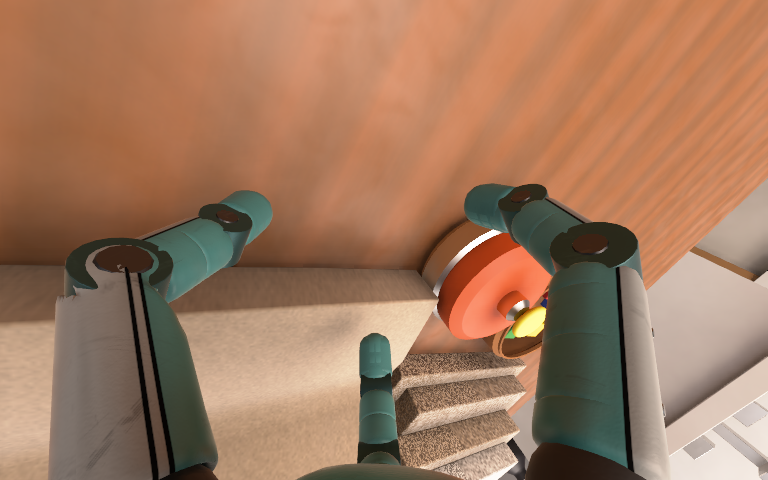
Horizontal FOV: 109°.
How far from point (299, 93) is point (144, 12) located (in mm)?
61

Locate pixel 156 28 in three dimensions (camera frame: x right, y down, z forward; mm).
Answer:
(-90, -83, 110)

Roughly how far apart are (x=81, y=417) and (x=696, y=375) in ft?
4.30

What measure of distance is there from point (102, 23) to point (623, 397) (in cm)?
18.9

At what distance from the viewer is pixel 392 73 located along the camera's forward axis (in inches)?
6.07

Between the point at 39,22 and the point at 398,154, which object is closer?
the point at 39,22

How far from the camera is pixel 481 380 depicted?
40.0cm

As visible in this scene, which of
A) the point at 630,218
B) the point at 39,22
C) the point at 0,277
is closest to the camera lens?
the point at 39,22

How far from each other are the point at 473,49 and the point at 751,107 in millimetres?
441

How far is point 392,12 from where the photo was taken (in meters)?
0.14

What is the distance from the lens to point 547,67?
19.3 centimetres

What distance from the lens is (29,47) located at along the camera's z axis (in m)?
0.10

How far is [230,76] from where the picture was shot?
0.13 m

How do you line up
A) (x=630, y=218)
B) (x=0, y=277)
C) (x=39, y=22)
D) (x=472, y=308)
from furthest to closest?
(x=630, y=218), (x=472, y=308), (x=0, y=277), (x=39, y=22)

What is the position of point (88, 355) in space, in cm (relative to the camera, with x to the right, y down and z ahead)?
(-5.1, 2.0, 4.8)

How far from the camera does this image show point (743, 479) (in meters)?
1.33

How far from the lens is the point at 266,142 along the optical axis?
0.485ft

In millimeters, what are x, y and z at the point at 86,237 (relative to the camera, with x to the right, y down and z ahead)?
(-149, -1, 139)

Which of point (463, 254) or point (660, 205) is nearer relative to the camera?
point (463, 254)

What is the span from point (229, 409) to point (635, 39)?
40.7 centimetres

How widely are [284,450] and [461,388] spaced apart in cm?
23.5

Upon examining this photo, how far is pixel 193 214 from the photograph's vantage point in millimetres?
153
